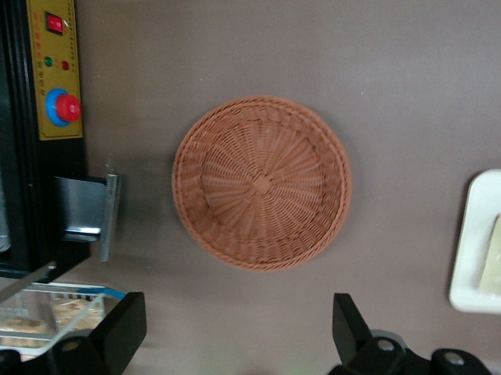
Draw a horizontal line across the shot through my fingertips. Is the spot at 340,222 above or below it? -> Above.
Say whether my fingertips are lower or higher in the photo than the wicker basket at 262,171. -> Lower.
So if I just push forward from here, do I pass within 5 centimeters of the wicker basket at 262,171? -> Yes
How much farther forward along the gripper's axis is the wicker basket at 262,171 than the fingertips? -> 0.398 meters forward.
